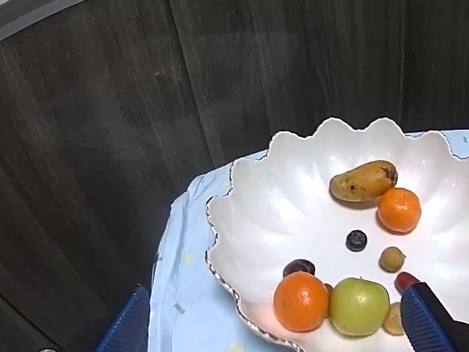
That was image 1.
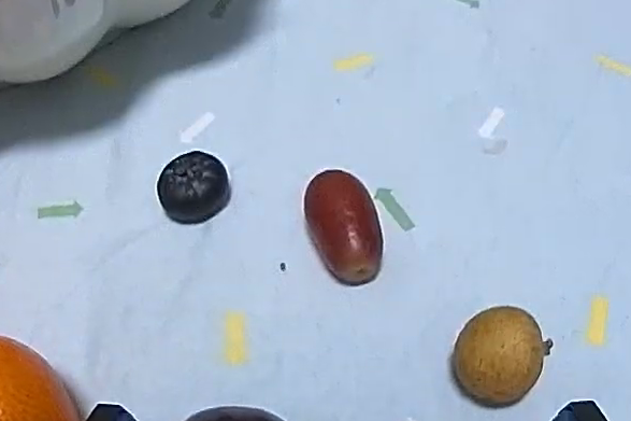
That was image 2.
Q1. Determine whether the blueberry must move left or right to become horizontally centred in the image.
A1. right

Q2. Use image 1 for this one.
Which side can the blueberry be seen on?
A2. right

